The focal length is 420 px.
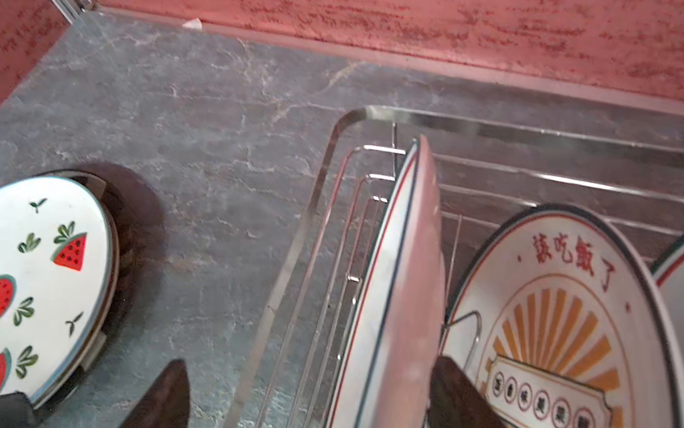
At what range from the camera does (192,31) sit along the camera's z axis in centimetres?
50.0

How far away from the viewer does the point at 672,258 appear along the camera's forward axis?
23.8 cm

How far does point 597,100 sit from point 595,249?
0.823 ft

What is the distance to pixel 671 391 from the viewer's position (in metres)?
0.135

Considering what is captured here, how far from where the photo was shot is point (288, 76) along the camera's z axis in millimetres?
445

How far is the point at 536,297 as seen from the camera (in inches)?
8.84

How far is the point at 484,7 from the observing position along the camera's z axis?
367 millimetres

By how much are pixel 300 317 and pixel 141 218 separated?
0.604ft

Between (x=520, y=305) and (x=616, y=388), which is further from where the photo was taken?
(x=520, y=305)

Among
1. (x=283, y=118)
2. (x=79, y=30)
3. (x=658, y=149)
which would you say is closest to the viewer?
(x=658, y=149)

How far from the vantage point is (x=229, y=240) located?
376 millimetres

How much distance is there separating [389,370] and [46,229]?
1.254 feet

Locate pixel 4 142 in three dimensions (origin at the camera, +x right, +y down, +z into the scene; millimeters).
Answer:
(-412, -81, 471)

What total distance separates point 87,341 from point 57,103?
0.317 meters

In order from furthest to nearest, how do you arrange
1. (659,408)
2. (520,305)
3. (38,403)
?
(38,403) → (520,305) → (659,408)

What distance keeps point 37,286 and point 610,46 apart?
52.0cm

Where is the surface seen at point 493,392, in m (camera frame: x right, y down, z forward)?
(0.075, 0.083, 0.241)

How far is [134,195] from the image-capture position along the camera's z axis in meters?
0.410

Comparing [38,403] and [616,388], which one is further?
[38,403]

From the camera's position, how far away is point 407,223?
134 mm

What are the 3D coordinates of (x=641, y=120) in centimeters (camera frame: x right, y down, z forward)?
(24.4, -7.5, 36.5)

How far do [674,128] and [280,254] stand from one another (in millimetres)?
332

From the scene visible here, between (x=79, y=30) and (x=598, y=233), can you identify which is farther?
(x=79, y=30)
